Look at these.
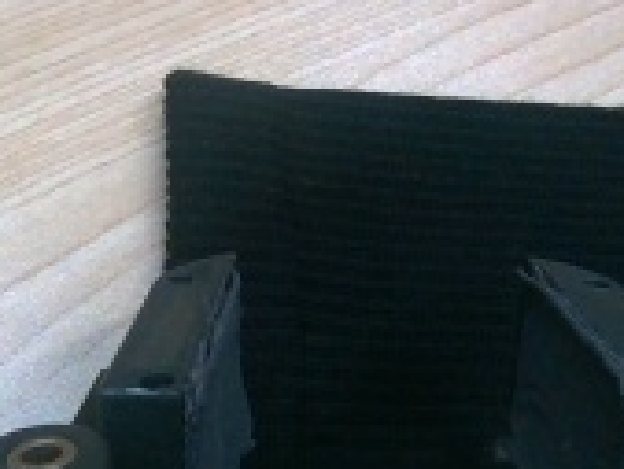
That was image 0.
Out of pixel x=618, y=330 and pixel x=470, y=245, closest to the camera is pixel x=618, y=330.
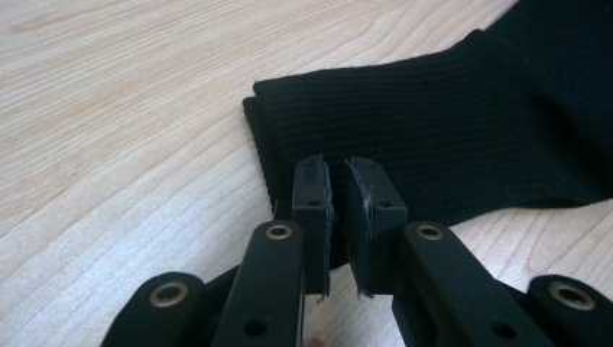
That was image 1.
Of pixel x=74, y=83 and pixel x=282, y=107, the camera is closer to pixel x=282, y=107.
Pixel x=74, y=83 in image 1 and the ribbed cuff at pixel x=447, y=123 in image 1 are 16.2 centimeters apart.
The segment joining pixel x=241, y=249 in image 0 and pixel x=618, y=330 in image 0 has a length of 5.6 centimeters.
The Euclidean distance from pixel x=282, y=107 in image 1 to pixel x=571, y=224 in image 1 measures 12.5 centimeters.
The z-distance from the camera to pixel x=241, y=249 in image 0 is 11.7 centimeters.
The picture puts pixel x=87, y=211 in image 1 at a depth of 11.3 centimeters.
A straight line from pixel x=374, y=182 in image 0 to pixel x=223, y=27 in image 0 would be 4.5 centimeters long.
